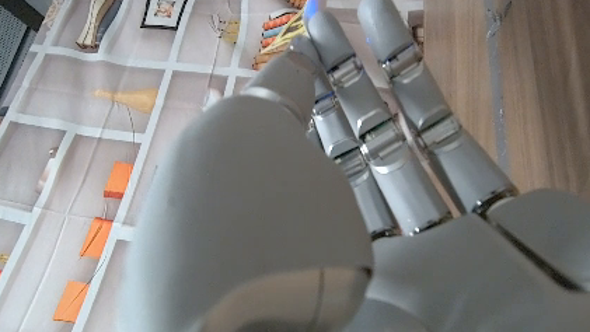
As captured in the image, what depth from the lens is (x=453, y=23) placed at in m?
0.402

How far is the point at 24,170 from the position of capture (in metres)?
0.643

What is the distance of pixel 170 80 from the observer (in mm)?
670

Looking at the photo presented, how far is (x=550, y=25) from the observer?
192 mm

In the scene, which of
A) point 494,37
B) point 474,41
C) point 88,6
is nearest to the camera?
point 494,37

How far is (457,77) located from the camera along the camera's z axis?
14.66 inches

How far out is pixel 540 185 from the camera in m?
0.193

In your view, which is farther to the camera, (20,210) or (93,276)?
(20,210)

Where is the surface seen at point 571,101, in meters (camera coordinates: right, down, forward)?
(0.163, -0.035, 0.168)

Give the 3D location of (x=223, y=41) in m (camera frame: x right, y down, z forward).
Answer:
(-0.149, -0.248, 0.686)

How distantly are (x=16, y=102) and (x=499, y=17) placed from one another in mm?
875

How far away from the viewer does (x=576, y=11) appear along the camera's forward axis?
0.168 meters

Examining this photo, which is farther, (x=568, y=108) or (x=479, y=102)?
(x=479, y=102)

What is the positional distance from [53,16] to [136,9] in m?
0.196

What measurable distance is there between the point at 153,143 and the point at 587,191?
2.086ft

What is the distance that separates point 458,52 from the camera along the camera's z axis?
0.374 meters

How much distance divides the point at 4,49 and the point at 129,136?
1.136 meters

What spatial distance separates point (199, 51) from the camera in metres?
0.687

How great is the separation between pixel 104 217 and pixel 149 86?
0.253m

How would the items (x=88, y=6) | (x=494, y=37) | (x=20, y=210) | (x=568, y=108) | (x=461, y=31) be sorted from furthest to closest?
1. (x=88, y=6)
2. (x=20, y=210)
3. (x=461, y=31)
4. (x=494, y=37)
5. (x=568, y=108)

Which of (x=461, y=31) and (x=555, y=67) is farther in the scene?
(x=461, y=31)

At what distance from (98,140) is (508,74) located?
684 millimetres

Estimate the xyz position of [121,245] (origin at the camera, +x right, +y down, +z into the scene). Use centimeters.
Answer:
(-29.1, 12.4, 56.5)
